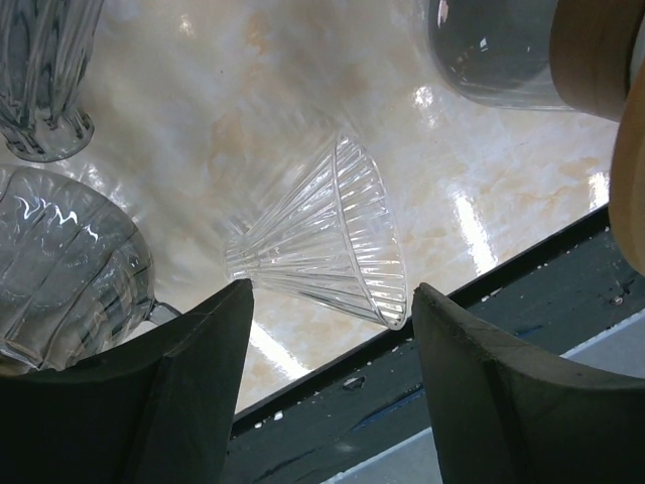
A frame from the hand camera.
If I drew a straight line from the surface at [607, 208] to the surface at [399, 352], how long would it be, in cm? around 18.4 centimetres
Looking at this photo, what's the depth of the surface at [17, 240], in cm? around 14.9 centimetres
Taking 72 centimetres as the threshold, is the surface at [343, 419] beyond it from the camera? nope
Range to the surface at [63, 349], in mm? around 137 millimetres
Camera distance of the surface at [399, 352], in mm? around 305 millimetres
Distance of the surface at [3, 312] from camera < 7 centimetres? nope
